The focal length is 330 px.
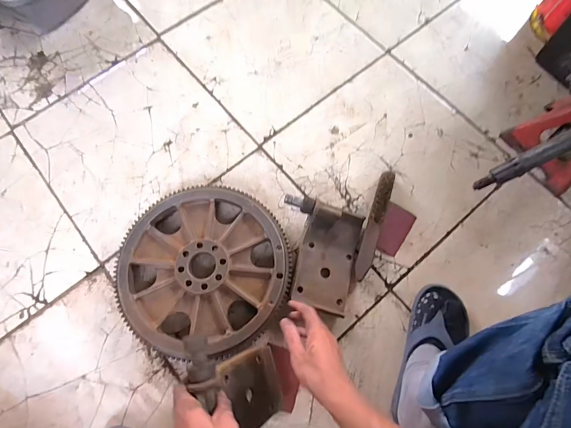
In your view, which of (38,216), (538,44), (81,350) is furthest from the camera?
(538,44)

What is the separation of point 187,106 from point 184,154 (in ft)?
0.40

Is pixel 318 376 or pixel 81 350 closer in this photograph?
pixel 318 376

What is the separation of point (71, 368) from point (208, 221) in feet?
1.19

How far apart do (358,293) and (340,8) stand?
704 mm

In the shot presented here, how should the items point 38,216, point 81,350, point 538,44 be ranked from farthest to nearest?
1. point 538,44
2. point 38,216
3. point 81,350

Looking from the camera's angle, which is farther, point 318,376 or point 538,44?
point 538,44

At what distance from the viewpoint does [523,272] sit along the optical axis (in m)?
0.65

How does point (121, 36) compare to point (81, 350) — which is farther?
point (121, 36)

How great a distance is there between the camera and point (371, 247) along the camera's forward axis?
2.117 ft

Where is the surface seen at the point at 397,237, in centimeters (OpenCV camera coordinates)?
(22.8, 4.8, 67.4)

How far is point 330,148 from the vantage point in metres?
0.73

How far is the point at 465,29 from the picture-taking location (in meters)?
0.82

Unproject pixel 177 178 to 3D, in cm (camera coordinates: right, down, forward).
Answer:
(-23.5, -7.7, 71.9)

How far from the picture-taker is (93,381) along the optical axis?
0.60 meters

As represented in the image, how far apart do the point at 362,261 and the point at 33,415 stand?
2.132 feet

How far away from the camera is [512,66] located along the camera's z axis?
78.3 cm

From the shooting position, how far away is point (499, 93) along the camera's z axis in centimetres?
77.5

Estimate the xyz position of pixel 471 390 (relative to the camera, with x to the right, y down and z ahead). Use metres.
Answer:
(0.207, 0.197, 0.370)

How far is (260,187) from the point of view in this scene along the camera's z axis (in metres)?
0.71

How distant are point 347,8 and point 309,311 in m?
0.76

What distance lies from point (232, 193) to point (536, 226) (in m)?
0.63

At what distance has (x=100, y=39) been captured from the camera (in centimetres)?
81.6
